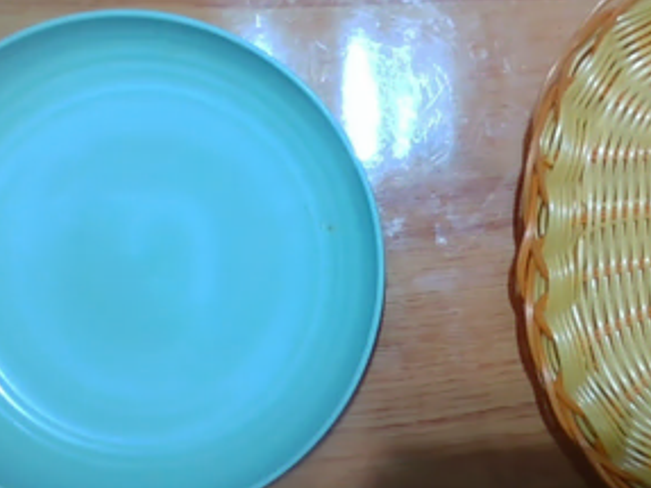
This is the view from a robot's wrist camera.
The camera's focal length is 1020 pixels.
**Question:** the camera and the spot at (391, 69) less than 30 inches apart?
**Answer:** yes

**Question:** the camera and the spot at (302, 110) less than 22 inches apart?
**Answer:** yes

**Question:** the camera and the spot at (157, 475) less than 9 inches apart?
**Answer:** no

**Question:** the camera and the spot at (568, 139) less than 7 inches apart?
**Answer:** no

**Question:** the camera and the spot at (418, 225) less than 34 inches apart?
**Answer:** yes

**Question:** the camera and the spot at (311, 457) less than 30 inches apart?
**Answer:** yes

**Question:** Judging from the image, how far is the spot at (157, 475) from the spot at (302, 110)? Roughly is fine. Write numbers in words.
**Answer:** six inches

